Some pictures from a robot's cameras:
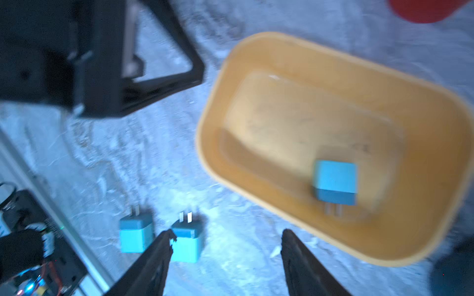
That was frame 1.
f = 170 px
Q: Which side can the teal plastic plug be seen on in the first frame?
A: left
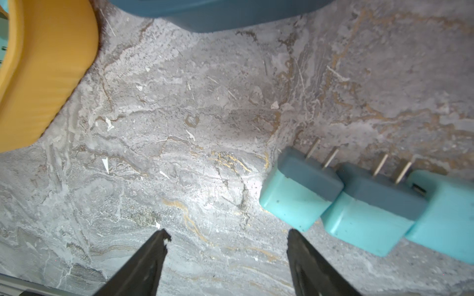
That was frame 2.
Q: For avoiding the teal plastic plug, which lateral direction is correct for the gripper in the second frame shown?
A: left
